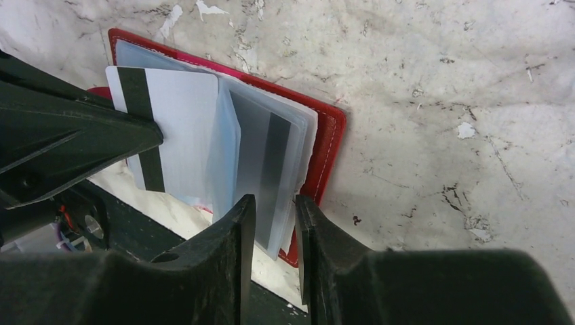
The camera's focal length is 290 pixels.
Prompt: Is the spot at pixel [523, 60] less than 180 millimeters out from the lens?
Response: Yes

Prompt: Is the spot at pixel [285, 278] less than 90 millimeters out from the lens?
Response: No

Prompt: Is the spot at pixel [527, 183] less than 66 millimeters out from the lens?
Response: No

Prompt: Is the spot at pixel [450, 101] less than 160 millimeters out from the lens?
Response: Yes

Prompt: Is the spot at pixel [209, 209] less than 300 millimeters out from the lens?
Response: Yes

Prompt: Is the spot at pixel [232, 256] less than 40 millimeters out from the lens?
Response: No

